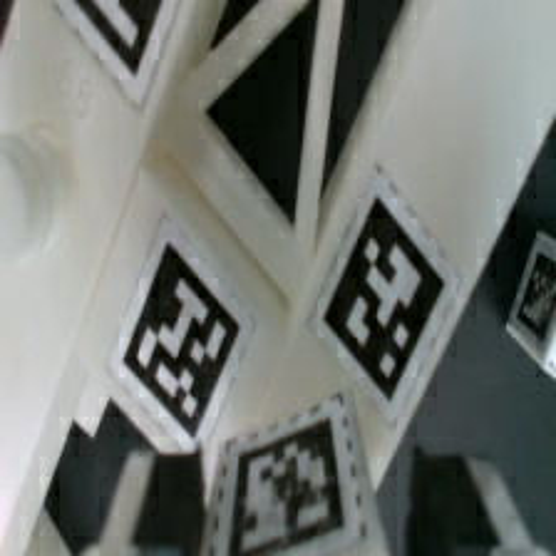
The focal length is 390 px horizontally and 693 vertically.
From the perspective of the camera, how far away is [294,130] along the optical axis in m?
0.182

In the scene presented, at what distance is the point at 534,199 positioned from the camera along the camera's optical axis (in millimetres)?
186

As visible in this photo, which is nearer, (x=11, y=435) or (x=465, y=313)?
(x=11, y=435)

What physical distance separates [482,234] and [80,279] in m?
0.088

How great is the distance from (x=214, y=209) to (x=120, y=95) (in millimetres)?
24

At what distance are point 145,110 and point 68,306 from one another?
3.0cm

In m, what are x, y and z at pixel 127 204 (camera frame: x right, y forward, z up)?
(-0.033, 0.084, 0.008)

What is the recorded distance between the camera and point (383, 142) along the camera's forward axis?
8.4cm

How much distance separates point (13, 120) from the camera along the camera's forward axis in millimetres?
81

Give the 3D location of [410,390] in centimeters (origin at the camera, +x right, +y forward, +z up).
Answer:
(3.0, 9.1, -1.5)

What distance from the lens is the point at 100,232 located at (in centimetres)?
8.4

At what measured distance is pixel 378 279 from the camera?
8.8 centimetres

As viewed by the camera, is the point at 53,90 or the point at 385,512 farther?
the point at 385,512

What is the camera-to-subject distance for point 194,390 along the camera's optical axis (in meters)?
0.091

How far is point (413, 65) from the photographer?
82 millimetres

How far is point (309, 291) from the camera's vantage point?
8.8 cm

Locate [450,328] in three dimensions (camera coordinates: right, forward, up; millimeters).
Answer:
(38, 90, -7)

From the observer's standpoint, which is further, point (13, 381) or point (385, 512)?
point (385, 512)

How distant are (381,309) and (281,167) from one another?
0.103 meters

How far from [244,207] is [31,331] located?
0.049 m
